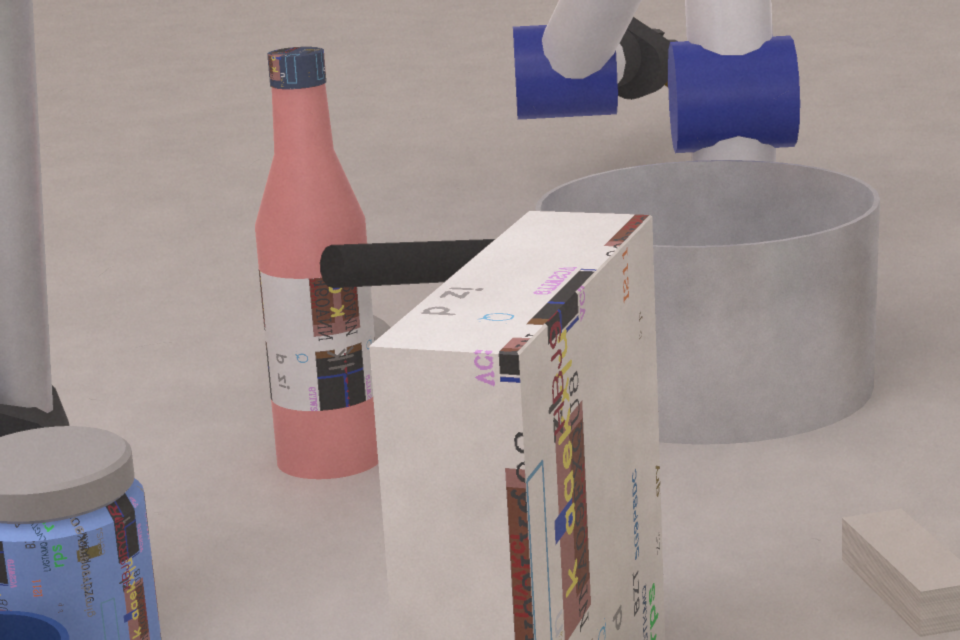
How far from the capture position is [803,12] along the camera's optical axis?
2.450 meters

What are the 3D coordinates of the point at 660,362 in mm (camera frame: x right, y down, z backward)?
(100, 23, -1097)

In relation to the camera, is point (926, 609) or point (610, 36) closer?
point (926, 609)

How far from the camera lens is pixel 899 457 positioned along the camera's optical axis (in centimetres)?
107.3

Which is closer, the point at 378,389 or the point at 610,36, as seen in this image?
the point at 378,389

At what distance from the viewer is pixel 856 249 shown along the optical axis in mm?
1106

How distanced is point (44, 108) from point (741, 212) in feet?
3.600

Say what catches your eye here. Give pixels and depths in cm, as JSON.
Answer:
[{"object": "pot", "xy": [719, 305], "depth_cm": 107.8}]

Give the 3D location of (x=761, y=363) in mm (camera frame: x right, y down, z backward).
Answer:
(155, 24, -1092)

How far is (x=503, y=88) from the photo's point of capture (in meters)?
2.101

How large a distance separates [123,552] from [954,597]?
36.3cm

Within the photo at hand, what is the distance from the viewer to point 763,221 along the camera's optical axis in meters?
1.254

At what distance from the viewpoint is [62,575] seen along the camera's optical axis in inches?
29.78

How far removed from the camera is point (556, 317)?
698 millimetres

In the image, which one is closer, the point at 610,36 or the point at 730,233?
the point at 730,233

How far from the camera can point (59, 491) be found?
0.750 meters

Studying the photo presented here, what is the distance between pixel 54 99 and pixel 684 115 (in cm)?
108.5

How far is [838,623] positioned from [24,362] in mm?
377
